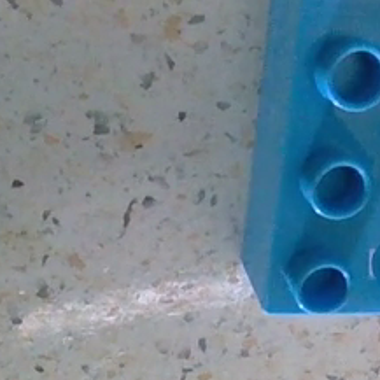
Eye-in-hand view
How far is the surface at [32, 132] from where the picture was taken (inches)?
4.4 in
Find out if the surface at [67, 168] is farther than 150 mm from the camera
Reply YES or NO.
NO
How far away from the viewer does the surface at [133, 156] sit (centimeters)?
11.6 cm
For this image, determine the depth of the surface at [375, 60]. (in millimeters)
91 mm
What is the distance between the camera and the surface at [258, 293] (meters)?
0.111 m
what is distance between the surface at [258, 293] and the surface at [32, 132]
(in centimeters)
4.5 cm
